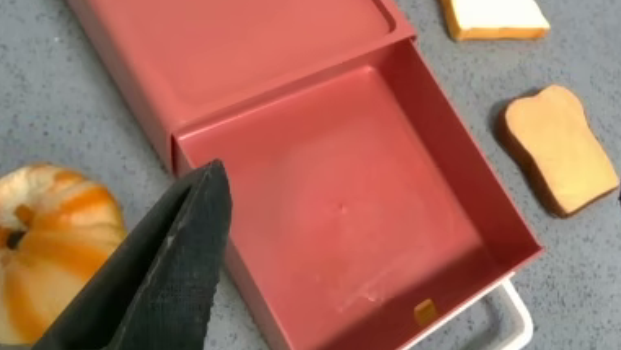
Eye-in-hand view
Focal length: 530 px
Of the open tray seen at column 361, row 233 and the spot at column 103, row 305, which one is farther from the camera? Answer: the open tray seen at column 361, row 233
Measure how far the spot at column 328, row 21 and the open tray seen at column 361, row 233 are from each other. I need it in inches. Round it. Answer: ~6 inches
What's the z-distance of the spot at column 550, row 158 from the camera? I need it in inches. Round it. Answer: ~17 inches
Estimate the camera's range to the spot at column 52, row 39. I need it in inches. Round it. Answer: ~16 inches
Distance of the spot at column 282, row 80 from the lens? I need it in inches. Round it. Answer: ~14 inches
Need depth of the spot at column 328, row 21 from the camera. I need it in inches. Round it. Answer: ~15 inches
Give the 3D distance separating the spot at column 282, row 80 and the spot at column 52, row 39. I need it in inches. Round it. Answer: ~7 inches
